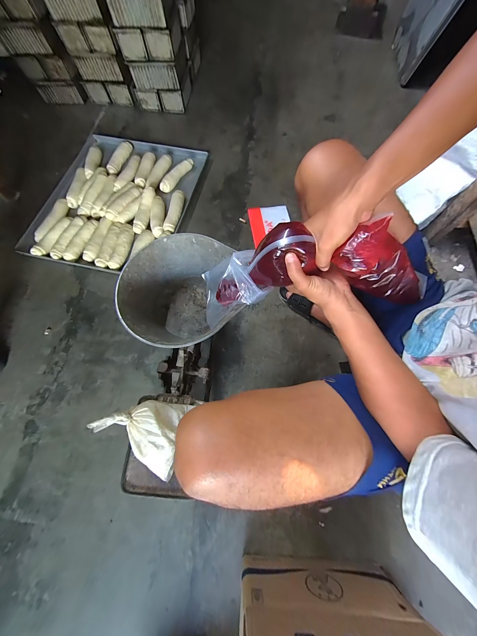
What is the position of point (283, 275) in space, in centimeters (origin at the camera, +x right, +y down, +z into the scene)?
(6.9, -6.7, 33.8)

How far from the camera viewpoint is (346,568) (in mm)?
483

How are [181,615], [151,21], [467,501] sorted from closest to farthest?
1. [467,501]
2. [181,615]
3. [151,21]

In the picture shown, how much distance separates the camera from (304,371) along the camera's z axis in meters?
0.65

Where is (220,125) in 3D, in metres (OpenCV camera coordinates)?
(-0.087, -0.938, 1.055)

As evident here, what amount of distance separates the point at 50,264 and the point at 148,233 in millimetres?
374

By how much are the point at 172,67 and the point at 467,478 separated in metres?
1.56

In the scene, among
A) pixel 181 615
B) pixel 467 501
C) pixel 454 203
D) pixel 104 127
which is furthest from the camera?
pixel 104 127

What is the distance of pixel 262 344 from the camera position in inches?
26.94

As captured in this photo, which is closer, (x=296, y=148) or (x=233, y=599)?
(x=233, y=599)

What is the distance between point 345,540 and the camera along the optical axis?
20.21 inches

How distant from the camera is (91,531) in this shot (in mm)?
516

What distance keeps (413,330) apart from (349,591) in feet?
1.74

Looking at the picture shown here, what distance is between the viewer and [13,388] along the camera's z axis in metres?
0.64

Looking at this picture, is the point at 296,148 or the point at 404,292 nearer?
the point at 404,292

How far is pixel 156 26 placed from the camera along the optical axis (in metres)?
0.88

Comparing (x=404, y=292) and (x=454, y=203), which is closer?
(x=404, y=292)

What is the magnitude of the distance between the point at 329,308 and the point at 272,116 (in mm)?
1271

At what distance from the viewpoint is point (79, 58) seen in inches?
40.12

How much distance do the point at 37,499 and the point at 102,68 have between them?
173.5cm

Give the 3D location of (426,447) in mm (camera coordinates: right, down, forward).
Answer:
(231, 159, 267)

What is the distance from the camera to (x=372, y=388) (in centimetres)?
32.4

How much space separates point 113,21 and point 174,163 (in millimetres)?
570
